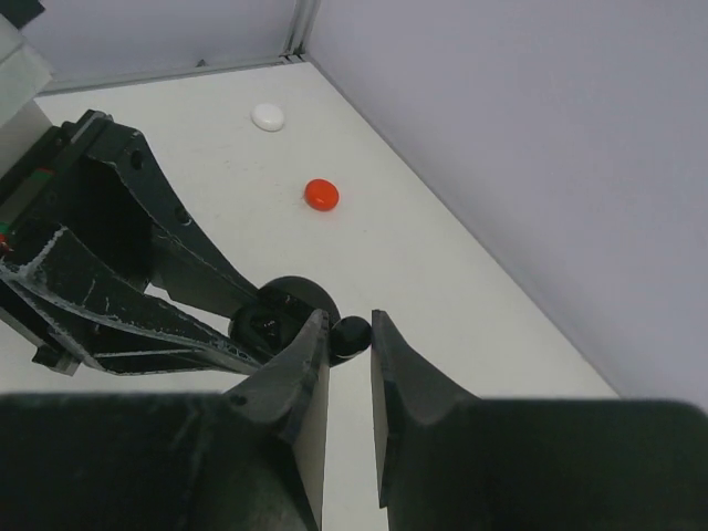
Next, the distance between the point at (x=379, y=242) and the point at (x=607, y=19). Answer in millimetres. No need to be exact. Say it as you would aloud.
three hundred seventy-nine millimetres
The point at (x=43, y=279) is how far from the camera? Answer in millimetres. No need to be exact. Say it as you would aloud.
one hundred thirty-four millimetres
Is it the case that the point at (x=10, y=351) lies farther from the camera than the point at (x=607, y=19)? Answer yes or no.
no
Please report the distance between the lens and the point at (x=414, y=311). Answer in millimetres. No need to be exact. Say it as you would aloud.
five hundred sixty-nine millimetres
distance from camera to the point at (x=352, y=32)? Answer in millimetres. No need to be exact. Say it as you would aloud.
seven hundred forty-one millimetres
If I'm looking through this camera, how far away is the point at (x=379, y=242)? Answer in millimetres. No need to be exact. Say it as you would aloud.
six hundred eleven millimetres
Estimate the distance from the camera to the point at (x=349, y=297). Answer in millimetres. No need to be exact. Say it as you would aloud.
five hundred thirty-nine millimetres
